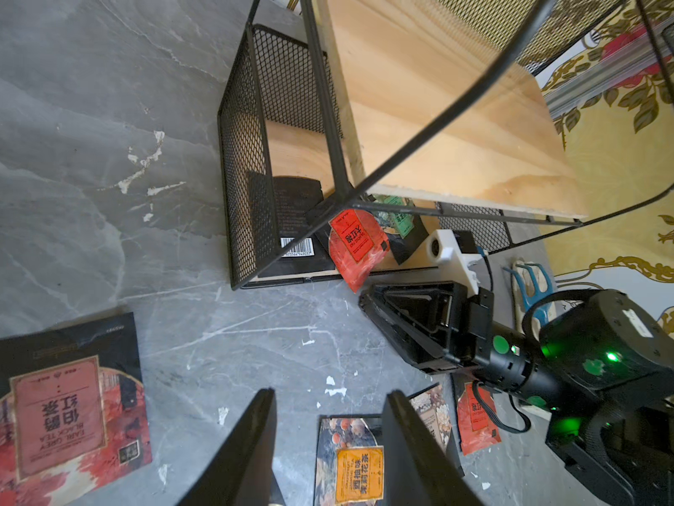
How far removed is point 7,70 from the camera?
17.9 centimetres

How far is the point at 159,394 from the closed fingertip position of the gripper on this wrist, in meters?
0.15

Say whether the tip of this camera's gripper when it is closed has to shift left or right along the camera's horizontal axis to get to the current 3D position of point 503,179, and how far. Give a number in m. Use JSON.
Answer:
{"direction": "right", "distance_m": 0.108}

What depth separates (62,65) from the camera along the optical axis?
19.8 cm

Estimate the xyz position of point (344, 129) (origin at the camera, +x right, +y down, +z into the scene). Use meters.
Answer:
(0.003, -0.047, 0.114)

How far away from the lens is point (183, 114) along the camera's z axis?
9.61 inches

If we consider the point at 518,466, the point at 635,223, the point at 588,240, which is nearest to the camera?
the point at 518,466

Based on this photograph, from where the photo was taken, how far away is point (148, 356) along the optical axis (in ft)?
0.62

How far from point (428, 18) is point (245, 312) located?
0.792 feet

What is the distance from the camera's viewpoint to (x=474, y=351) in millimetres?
229

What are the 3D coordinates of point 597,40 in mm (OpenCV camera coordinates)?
(492, -377, 543)

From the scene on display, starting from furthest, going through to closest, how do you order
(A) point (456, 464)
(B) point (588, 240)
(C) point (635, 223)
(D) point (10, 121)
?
(B) point (588, 240) > (C) point (635, 223) > (A) point (456, 464) > (D) point (10, 121)

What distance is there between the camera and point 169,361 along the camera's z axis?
0.639 ft

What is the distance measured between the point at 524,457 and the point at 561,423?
0.23 meters

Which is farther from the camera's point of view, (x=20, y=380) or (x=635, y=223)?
(x=635, y=223)

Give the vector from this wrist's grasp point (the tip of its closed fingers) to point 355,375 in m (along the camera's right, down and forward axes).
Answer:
(0.021, 0.064, 0.184)

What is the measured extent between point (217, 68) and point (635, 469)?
1.541ft

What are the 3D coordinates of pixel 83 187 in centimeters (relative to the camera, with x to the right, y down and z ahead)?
(-17.8, -4.3, 18.9)

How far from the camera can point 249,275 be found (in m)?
0.21

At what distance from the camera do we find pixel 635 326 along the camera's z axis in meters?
0.21

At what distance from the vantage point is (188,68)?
0.26 m

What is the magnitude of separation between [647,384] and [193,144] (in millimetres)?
380

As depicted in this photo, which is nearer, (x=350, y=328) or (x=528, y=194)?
(x=528, y=194)

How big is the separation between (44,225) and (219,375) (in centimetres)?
14.8

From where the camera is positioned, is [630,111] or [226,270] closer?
[226,270]

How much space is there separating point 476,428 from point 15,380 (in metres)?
0.43

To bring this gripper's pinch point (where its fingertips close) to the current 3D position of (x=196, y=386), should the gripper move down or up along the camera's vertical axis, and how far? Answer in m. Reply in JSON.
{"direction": "down", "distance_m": 0.041}
